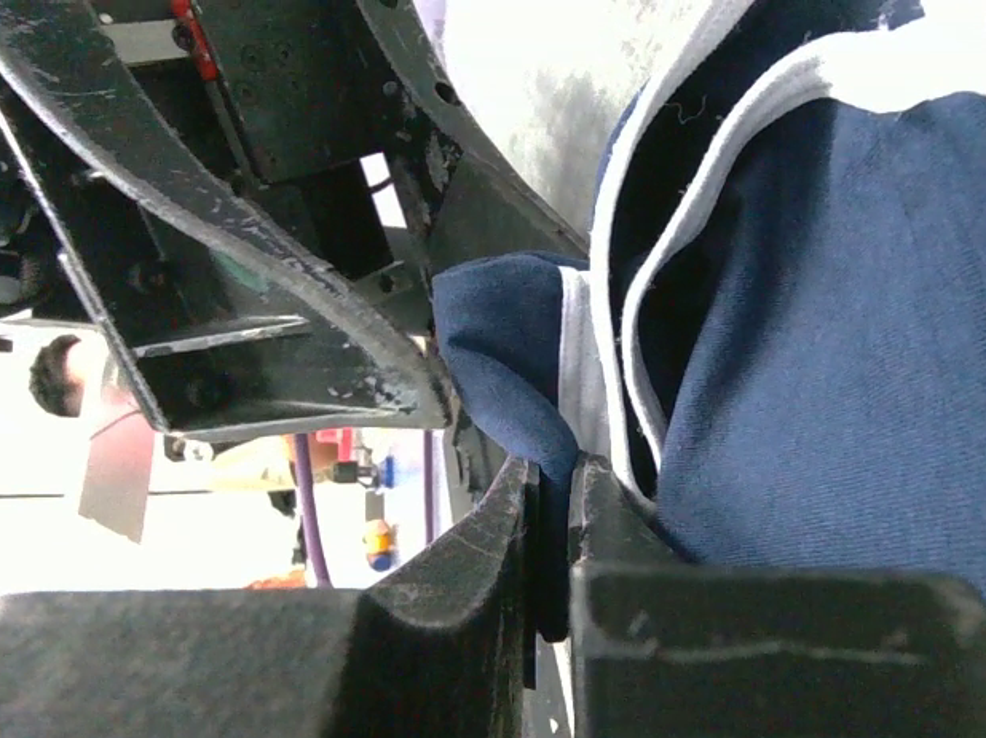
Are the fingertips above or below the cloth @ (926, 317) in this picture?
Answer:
below
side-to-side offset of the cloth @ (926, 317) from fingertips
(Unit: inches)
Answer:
right by 1.8
